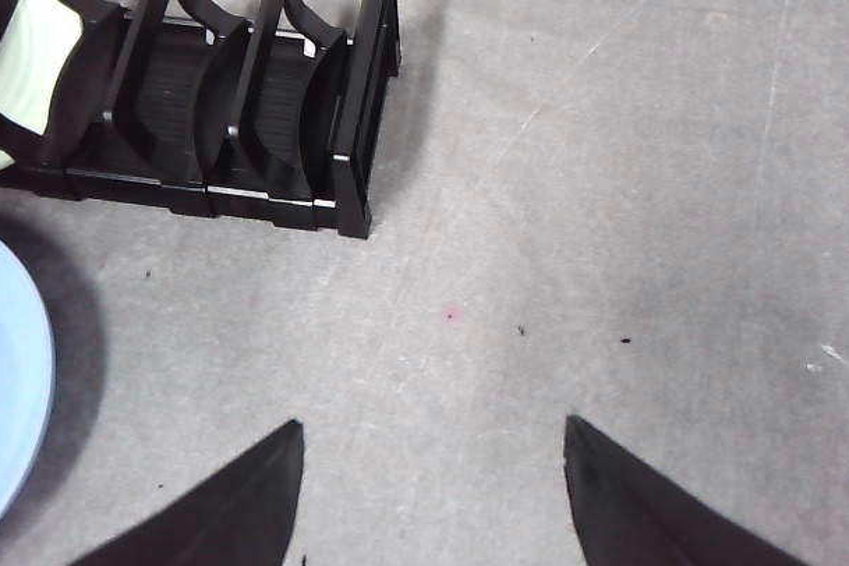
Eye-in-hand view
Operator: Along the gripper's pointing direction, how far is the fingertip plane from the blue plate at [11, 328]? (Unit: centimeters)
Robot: 17.5 centimeters
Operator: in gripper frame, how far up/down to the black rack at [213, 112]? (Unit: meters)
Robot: Up: 0.039 meters
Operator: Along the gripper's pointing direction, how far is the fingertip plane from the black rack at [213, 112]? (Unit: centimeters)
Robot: 23.2 centimeters
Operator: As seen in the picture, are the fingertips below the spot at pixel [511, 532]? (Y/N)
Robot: N
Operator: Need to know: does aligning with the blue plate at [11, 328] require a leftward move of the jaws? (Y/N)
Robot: Y
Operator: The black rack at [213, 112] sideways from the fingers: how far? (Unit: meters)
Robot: Left: 0.112 meters
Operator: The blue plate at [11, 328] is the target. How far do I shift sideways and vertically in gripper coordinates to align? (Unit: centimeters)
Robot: Left: 20.4 centimeters, down: 5.7 centimeters
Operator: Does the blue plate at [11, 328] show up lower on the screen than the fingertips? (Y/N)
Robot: N
